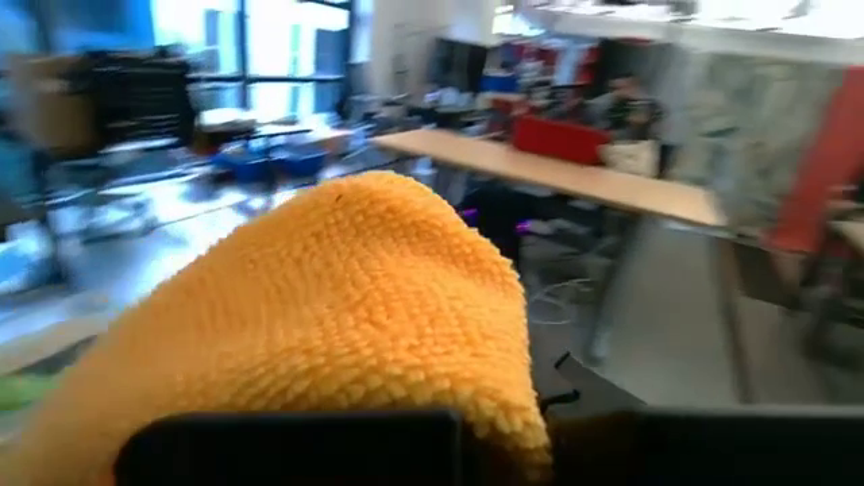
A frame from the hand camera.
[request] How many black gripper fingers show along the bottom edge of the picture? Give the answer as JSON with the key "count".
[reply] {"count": 2}
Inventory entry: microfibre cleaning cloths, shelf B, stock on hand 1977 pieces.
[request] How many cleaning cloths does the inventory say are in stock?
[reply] The inventory says there are 1977 pieces in stock.
[request] teleop check: sideways distance from claw to the cloth at (338, 311) in centimetres? Just the number. Use signs: + is right.
[reply] -2.8
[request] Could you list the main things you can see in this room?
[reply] I can see a fuzzy orange cloth up close, with a long light-wood table, a red boxy object and large windows behind it.
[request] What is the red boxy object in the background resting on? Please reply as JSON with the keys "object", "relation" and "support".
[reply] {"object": "red boxy object", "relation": "on", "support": "long light-wood table"}
